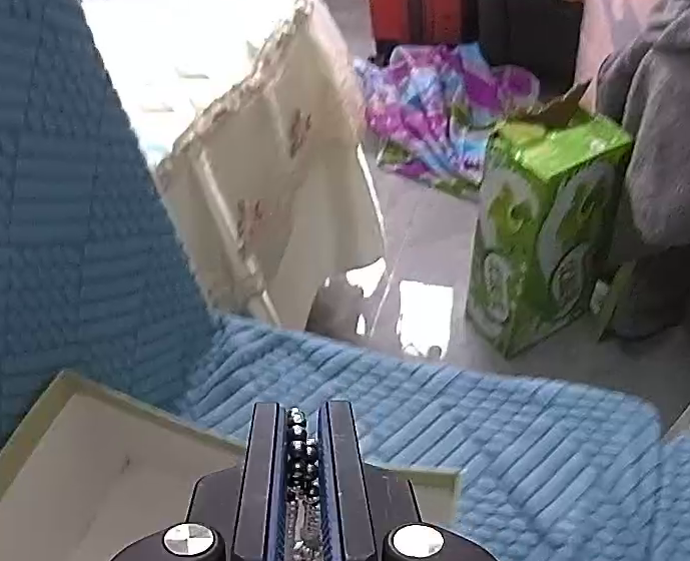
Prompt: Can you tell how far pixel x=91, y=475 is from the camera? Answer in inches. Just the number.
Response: 14.6

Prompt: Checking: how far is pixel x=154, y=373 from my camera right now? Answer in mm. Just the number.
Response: 430

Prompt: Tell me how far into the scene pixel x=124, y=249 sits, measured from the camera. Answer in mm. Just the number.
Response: 383

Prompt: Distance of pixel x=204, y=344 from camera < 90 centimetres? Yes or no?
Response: Yes.

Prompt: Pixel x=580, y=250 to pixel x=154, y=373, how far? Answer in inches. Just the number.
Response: 25.4

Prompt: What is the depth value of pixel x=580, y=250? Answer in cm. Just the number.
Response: 84.9

